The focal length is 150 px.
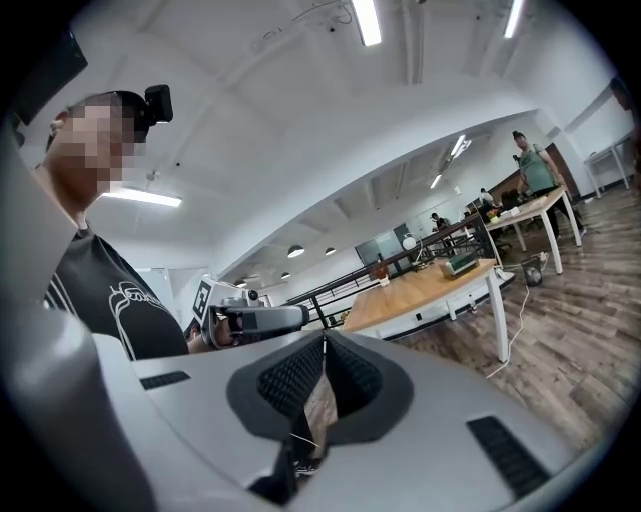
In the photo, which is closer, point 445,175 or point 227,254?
point 227,254

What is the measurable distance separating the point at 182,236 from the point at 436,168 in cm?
883.2

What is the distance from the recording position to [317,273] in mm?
9255

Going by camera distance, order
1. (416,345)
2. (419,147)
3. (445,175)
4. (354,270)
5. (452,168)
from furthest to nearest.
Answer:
(354,270) → (445,175) → (452,168) → (419,147) → (416,345)

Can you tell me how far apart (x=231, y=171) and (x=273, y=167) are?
89.4cm

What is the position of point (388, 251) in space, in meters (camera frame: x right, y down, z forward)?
(4.093, -0.265, 9.018)

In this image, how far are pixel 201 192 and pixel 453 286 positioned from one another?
407.1cm

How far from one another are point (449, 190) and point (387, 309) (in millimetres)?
8845

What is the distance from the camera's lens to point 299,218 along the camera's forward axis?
251.8 cm

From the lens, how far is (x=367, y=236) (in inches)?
333.66

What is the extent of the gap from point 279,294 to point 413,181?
988.7cm

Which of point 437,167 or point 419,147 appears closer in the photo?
point 419,147

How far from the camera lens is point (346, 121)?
212.0cm

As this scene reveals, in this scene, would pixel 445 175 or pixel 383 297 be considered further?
pixel 445 175

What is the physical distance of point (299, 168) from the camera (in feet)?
8.051

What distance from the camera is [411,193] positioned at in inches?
276.84

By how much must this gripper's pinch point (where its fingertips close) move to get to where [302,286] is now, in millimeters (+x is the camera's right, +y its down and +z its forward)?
(-1248, 1900, 9261)

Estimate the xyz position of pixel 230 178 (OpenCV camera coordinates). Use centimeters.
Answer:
(-193.6, -163.1, 268.6)

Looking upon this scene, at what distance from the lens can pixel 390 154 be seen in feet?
6.136

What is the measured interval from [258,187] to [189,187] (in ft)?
4.766

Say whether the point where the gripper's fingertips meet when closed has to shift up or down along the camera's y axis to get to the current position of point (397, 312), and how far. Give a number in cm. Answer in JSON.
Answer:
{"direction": "down", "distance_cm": 28.3}

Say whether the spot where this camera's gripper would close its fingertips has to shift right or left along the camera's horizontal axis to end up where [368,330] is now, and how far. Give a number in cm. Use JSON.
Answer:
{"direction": "right", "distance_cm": 30.0}

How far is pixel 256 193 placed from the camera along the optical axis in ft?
9.229

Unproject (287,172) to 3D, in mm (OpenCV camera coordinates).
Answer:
(-644, -1541, 2542)

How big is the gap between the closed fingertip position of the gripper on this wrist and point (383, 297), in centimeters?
124.5

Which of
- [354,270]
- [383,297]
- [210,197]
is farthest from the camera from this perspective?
[354,270]

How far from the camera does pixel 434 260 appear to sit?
4.999 ft
